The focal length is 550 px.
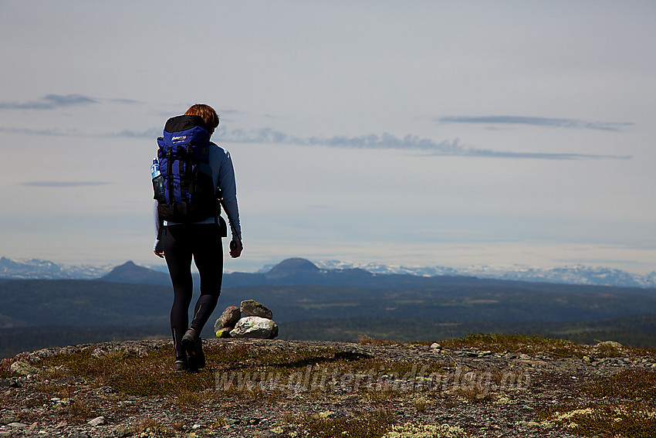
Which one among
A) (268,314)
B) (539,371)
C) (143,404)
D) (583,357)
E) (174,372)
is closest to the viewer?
(143,404)

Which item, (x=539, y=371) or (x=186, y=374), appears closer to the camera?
(x=186, y=374)

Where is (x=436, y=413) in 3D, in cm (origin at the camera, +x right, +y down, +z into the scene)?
(174, 311, 887)

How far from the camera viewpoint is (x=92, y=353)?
46.2ft

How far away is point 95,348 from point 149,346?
1439 millimetres

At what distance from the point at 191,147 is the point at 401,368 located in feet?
21.8

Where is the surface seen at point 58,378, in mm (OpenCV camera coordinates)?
(-5670, 3342, 11641)

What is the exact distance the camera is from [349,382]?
11117mm

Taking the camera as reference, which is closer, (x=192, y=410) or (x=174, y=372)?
(x=192, y=410)

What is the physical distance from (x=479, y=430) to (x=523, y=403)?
224 cm

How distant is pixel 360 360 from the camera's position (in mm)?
13562

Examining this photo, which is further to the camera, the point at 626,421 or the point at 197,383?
the point at 197,383

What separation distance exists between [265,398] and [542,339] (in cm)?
1229

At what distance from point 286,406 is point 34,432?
3797 mm

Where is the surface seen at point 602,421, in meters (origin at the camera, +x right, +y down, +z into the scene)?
(3.99, 2.94, 8.05)

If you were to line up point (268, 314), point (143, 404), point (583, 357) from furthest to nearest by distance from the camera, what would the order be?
point (268, 314), point (583, 357), point (143, 404)

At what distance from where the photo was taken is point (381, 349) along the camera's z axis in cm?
1603

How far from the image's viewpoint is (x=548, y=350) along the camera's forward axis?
55.7 ft

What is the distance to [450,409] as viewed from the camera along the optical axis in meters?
9.15

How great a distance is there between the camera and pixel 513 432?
7.87 m

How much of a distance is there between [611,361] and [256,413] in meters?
11.2

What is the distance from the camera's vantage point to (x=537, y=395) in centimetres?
1048

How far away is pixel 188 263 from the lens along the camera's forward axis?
11.0m
